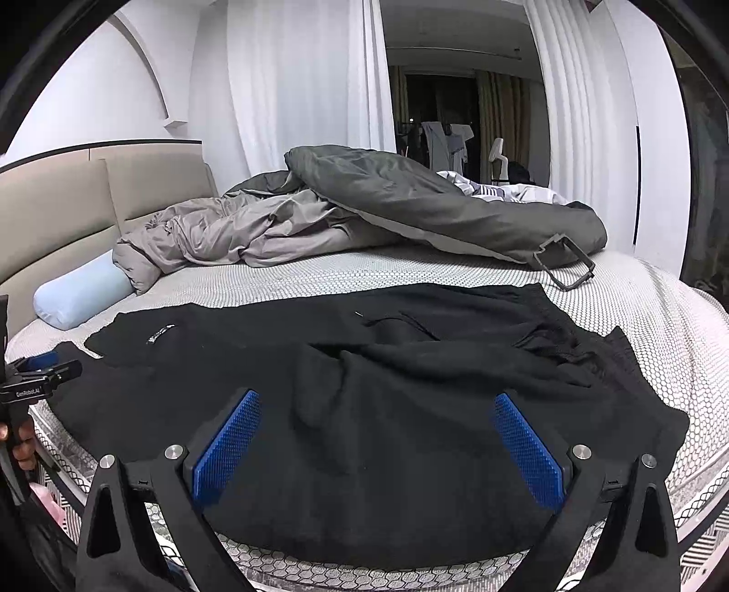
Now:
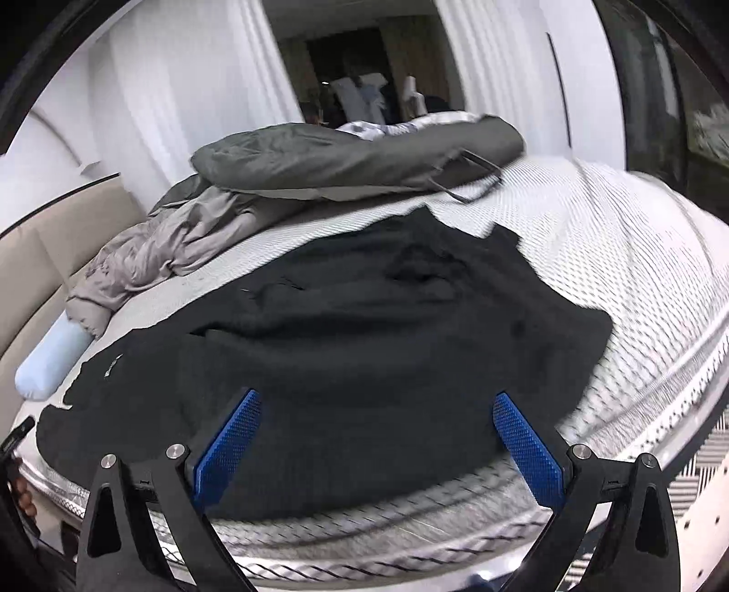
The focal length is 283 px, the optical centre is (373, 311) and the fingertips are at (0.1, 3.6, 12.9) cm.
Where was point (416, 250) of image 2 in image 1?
[546, 330]
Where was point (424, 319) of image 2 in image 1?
[560, 398]
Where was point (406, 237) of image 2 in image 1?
[525, 311]
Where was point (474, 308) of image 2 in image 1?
[604, 398]
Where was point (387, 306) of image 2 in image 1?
[526, 378]
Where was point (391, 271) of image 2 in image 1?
[524, 344]
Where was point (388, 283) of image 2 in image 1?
[524, 355]
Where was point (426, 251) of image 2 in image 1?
[556, 334]
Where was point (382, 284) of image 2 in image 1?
[519, 356]
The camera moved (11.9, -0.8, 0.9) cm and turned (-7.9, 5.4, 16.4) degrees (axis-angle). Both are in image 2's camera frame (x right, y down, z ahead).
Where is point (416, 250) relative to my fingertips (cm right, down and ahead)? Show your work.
Same point in image 1: (546, 330)
Lens distortion: too large to triangulate
Estimated depth ≈ 28.2 cm
Right of the camera ≈ 4.4 cm
Down from the camera ≈ -6.2 cm
Offset = (right, down, depth) - fingertips = (4.4, -6.2, 28.2) - (0.1, 3.6, 12.9) = (4.3, -9.8, 15.3) cm
Between the fingers? no
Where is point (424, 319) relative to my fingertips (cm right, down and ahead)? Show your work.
Same point in image 1: (560, 398)
Lens distortion: too large to triangulate
Estimated depth ≈ 20.1 cm
Right of the camera = (x - centre x) · depth / focal length = (424 - 373) · 20.1 / 283 = 3.6 cm
Down from the camera = (y - centre y) · depth / focal length = (319 - 311) · 20.1 / 283 = 0.6 cm
Offset = (right, down, depth) - fingertips = (3.6, 0.6, 20.1) - (0.1, 3.6, 12.9) = (3.5, -3.0, 7.2) cm
Between the fingers? no
